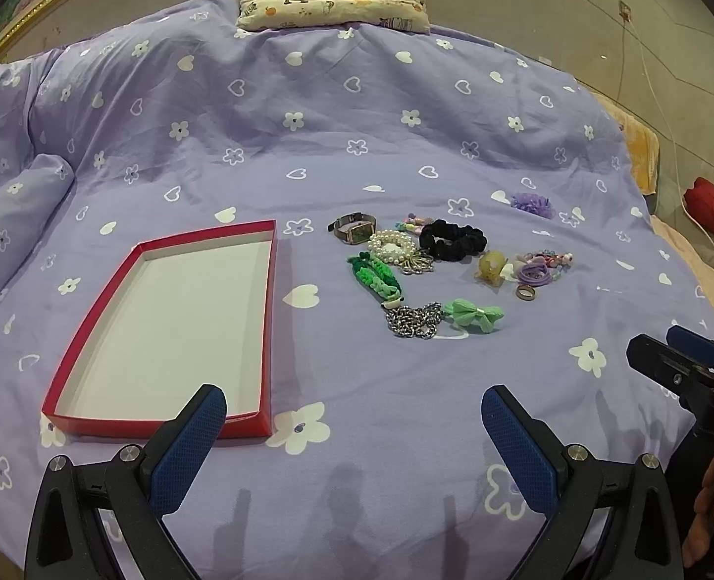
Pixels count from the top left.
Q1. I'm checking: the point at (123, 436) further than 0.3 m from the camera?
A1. No

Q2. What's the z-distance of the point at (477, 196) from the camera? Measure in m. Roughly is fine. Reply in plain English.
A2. Maybe 0.51 m.

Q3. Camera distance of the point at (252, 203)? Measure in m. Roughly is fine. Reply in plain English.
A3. 0.47 m, roughly.

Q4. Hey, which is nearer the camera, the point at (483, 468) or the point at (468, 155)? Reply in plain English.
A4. the point at (483, 468)

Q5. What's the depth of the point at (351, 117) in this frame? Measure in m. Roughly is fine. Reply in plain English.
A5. Roughly 0.56 m.

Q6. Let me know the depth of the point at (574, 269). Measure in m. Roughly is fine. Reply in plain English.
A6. Depth: 0.34 m.

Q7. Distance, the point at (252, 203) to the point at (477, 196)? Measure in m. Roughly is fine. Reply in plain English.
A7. I get 0.39 m.

